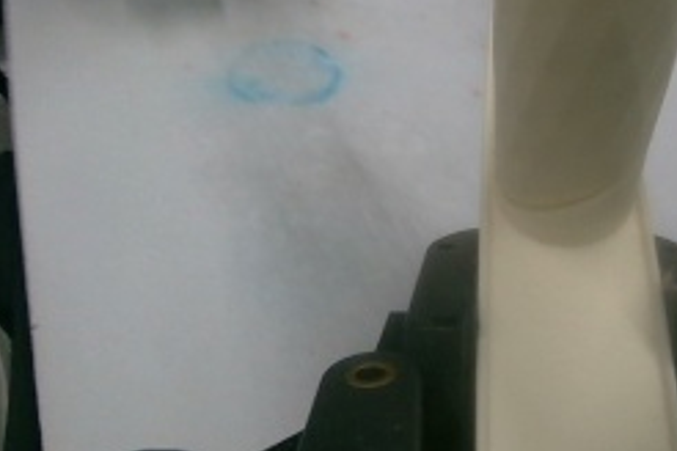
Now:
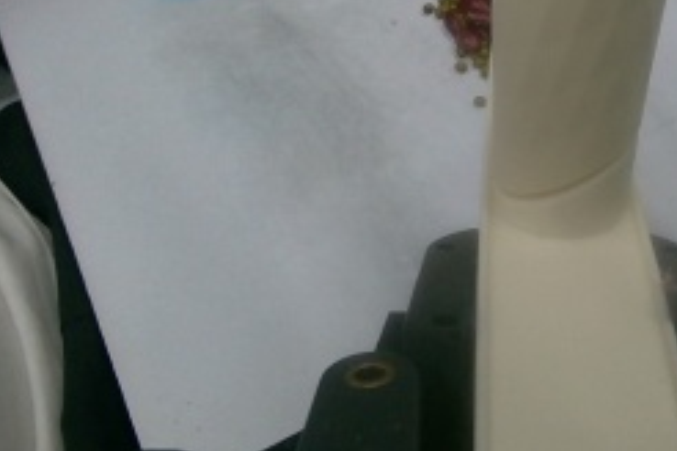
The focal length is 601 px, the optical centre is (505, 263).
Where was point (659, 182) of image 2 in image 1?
out of view
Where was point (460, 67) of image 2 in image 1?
hidden
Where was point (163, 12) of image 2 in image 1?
[216, 115]
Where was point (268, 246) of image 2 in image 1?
out of view
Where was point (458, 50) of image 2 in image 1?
hidden
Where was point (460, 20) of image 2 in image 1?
hidden
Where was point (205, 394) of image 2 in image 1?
out of view
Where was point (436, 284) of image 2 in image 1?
on the gripper
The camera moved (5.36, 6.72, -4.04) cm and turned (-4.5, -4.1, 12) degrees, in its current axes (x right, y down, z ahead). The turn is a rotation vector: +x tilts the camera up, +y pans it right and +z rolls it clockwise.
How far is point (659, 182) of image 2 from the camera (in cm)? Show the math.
In image 1: out of view, so can't triangulate
Depth ≈ 22.7 cm
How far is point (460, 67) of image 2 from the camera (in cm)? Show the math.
In image 1: hidden, so can't triangulate
Depth ≈ 26.0 cm
